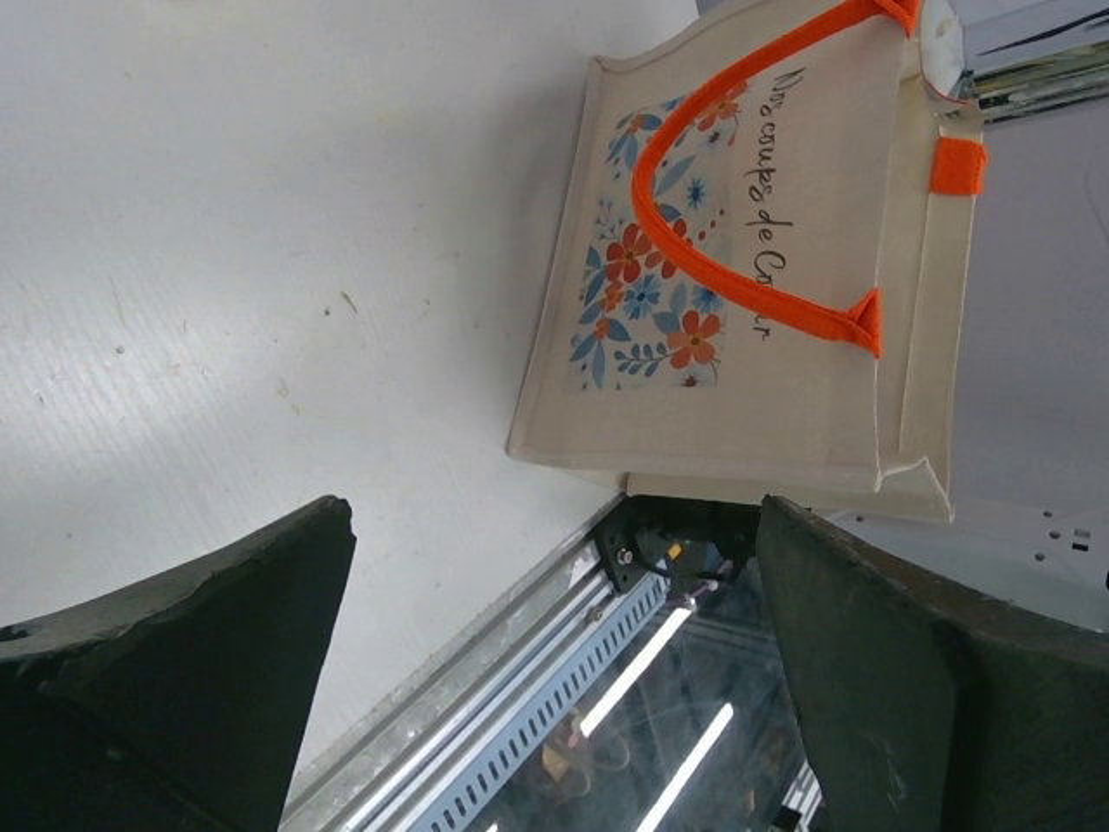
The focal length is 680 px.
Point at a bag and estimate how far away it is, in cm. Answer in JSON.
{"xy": [765, 238], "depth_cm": 40.2}
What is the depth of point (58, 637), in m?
0.072
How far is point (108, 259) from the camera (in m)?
0.317
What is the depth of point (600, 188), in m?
0.524
